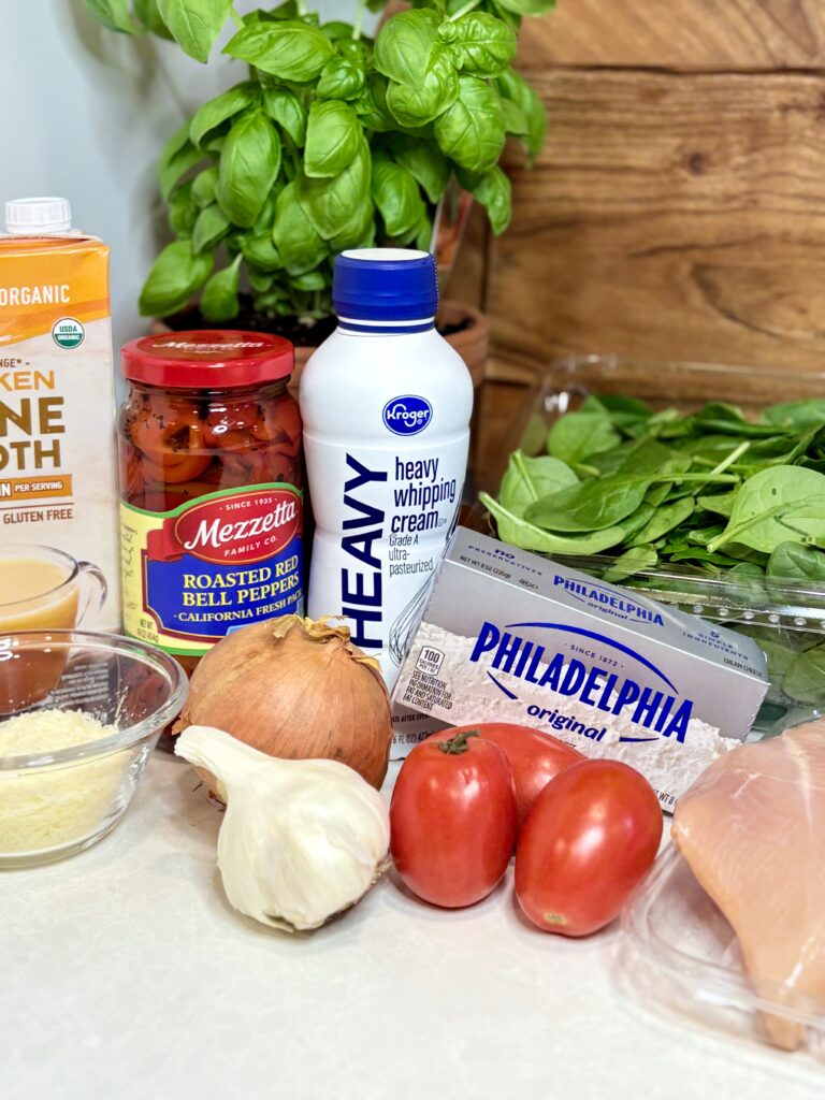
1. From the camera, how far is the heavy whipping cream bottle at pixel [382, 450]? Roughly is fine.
71 cm
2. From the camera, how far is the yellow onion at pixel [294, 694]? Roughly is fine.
67 cm
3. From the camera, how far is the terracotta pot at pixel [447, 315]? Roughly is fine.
89 cm
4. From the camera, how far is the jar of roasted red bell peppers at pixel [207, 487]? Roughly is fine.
72 cm
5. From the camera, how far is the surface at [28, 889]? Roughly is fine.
66 cm
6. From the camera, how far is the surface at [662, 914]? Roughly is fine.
63 cm
